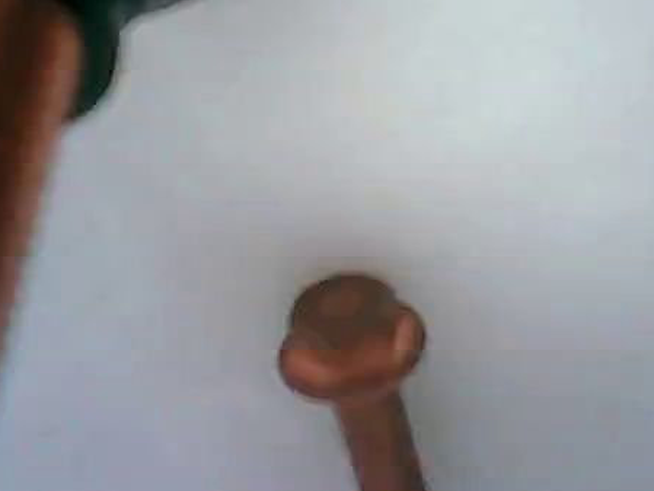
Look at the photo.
Pixel 449,73 vs pixel 554,485, which is nearer the lens? Answer in a sentence. Pretty sure it's pixel 449,73.
What depth does the camera see pixel 99,172 at? No need to be exact. Tell me briefly. Roughly 8 cm from the viewpoint.
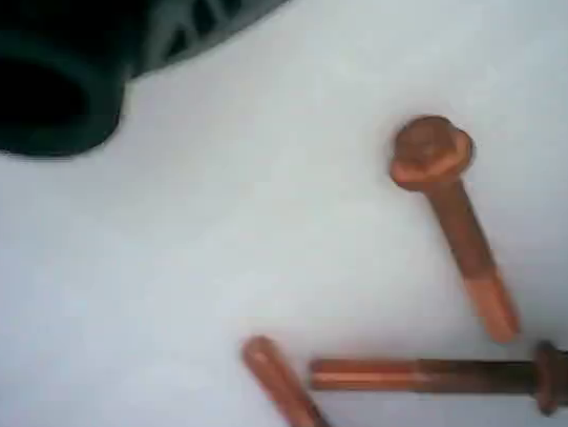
What depth does the camera see pixel 21,236 at? No need to be exact. Tell me briefly. Roughly 12 cm from the viewpoint.
